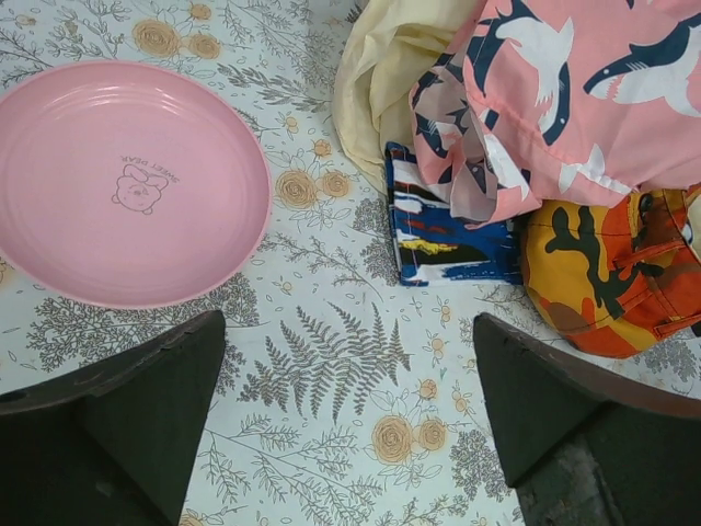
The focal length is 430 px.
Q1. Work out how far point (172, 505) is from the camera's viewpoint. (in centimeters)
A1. 10.8 centimeters

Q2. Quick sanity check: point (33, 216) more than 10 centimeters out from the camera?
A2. yes

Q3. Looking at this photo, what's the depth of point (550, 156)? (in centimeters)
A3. 36.4 centimeters

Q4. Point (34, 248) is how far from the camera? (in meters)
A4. 0.289 meters

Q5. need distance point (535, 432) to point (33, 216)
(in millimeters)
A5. 339 millimeters

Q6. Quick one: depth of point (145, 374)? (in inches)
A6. 3.6 inches

